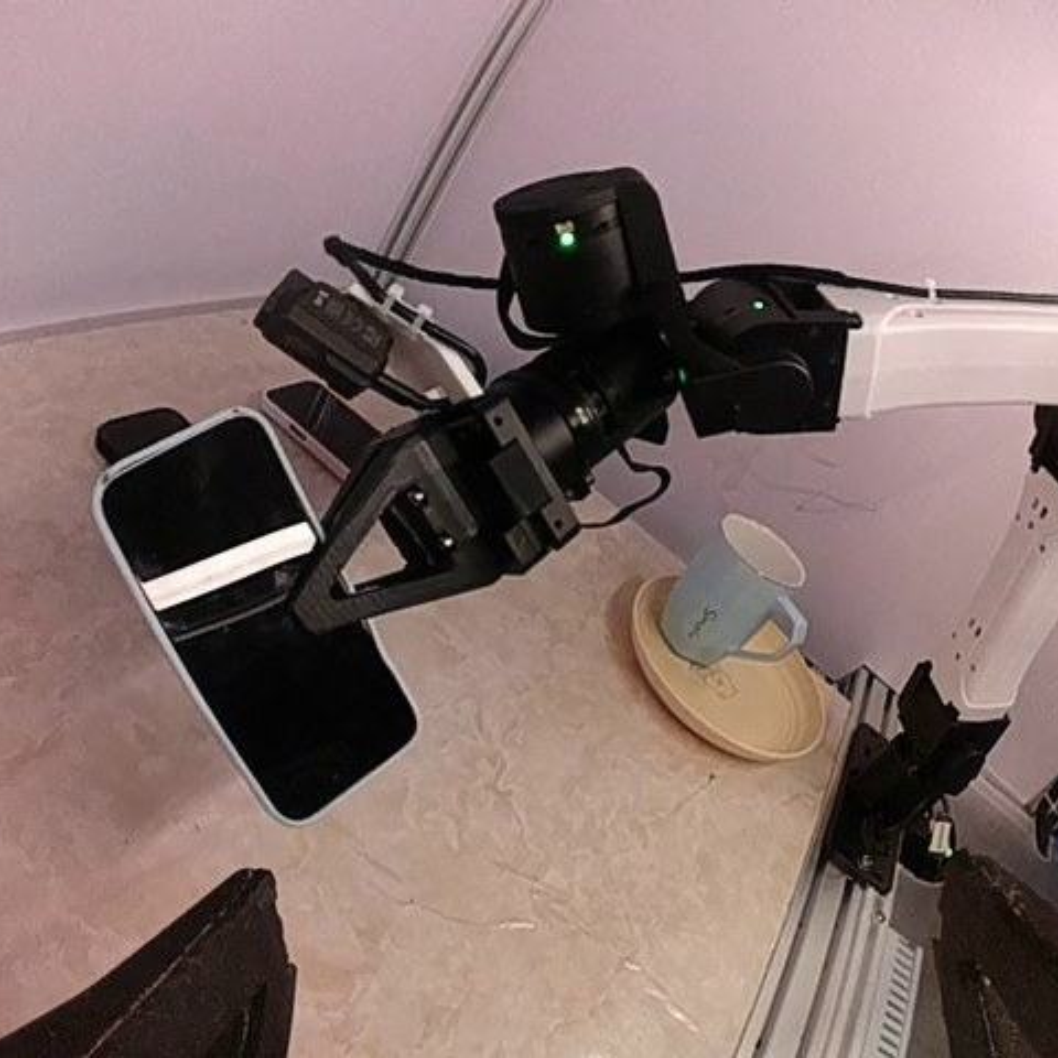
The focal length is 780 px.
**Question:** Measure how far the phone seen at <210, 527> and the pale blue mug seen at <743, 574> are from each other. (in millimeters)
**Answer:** 413 mm

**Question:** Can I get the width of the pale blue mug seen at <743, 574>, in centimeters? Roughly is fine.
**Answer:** 11 cm

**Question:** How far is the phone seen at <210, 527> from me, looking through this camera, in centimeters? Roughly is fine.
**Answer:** 25 cm

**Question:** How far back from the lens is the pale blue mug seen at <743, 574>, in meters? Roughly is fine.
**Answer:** 0.58 m

